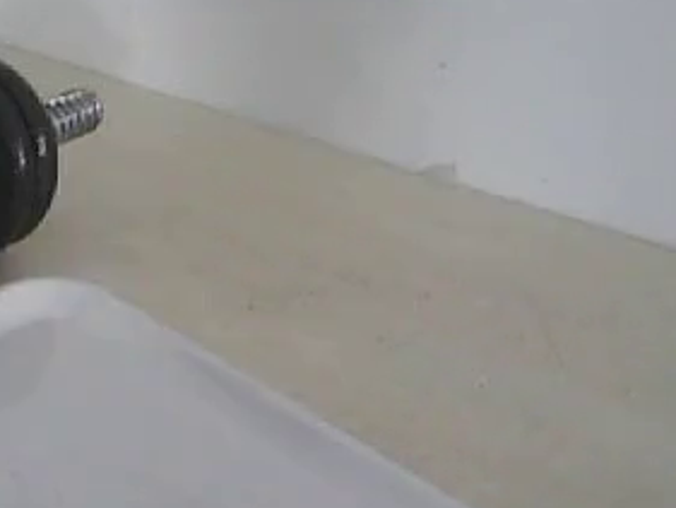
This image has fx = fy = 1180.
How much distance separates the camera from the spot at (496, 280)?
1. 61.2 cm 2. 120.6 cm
1. 61.2 cm
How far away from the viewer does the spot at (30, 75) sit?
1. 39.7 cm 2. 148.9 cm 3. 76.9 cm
3. 76.9 cm
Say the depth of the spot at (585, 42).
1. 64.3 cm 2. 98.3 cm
1. 64.3 cm
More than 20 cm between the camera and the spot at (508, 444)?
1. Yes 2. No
1. Yes
